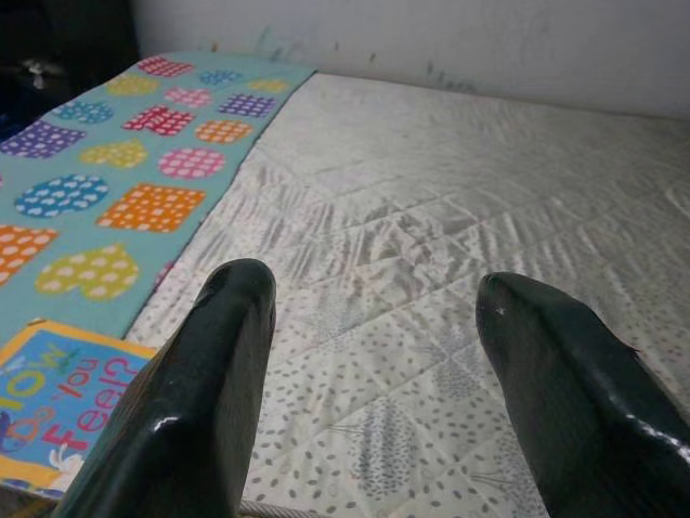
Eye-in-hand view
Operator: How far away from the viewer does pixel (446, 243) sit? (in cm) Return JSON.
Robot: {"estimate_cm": 72.4}
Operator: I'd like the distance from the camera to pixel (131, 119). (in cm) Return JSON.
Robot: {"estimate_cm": 99.8}
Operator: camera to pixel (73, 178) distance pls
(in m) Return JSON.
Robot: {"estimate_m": 0.788}
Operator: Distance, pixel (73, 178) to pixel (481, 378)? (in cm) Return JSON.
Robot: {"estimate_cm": 76.2}
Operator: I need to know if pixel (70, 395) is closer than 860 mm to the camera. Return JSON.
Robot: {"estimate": true}
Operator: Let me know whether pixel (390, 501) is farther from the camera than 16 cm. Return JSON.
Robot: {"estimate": true}
